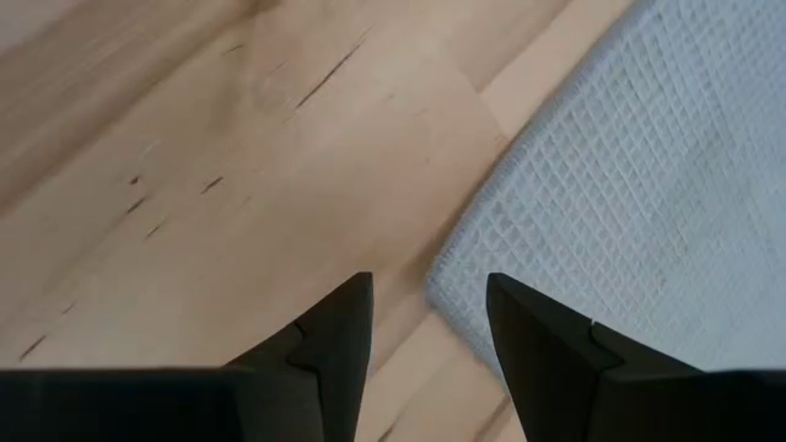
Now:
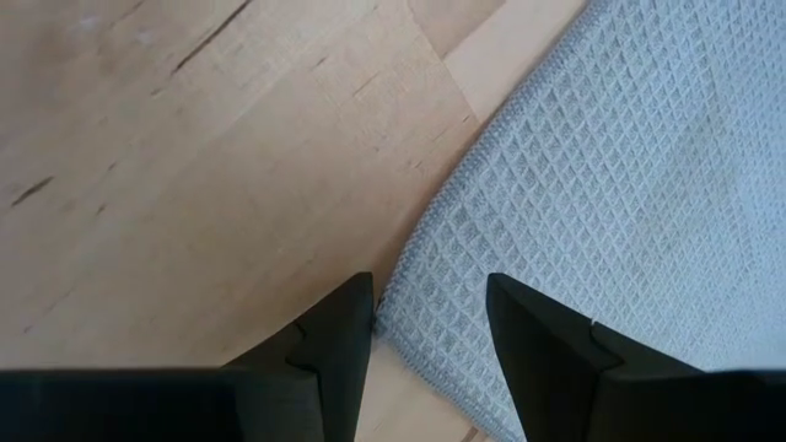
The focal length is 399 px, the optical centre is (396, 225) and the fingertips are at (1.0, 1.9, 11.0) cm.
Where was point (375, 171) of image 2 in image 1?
[428, 175]
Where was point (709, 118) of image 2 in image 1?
[718, 134]
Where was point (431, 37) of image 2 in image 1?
[471, 76]
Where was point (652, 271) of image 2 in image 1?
[671, 269]
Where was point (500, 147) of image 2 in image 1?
[528, 156]
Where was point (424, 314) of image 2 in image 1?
[468, 287]
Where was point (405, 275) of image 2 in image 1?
[452, 252]
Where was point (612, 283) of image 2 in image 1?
[631, 277]
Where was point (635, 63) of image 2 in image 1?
[642, 88]
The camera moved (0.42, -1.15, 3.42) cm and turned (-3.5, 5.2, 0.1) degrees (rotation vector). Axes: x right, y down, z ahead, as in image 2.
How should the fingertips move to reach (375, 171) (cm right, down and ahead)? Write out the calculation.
Match in image 1: (428, 175)
Lens distortion: small
With the camera's turn undone = (428, 175) rotated by (3.5, -5.2, -0.1) degrees = (392, 150)
Parallax in y = 150 − 171 = -21 px
Pixels from centre = 150 − 225 = -75 px
Depth = (focal length × move down − pixels from centre × move ahead) / parallax = (399 × (-1.15) − (-75) × 3.42) / (-21) = (-458.85 − (-256.5)) / (-21) = -202.35 / (-21) = 9.6 cm
Right of the camera = (x − centre x) × depth / focal length = (375 − 396) × 9.6 / 399 = -0.5 cm
Down from the camera = (y − centre y) × depth / focal length = (171 − 225) × 9.6 / 399 = -1.3 cm
From the fingertips = (right, down, depth) − fingertips = (-0.5, -1.3, 9.6) − (1.0, 1.9, 11.0) = (-1.5, -3.2, -1.4) cm
Between the fingers? no
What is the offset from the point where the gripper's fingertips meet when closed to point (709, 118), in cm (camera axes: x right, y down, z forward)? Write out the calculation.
Match in image 1: (718, 134)
Lens distortion: small
With the camera's turn undone = (718, 134) rotated by (3.5, -5.2, -0.1) degrees = (666, 114)
Parallax in x = 666 − 709 = -43 px
Pixels from centre = 666 − 396 = 270 px
Depth = (focal length × move right − pixels from centre × move ahead) / parallax = (399 × 0.42 − 270 × 3.42) / (-43) = (167.58 − 923.4) / (-43) = -755.82 / (-43) = 17.6 cm
Right of the camera ≈ 14.0 cm
Down from the camera ≈ -4.8 cm
From the fingertips = (right, down, depth) − fingertips = (14.0, -4.8, 17.6) − (1.0, 1.9, 11.0) = (13.0, -6.7, 6.6) cm
Between the fingers? no
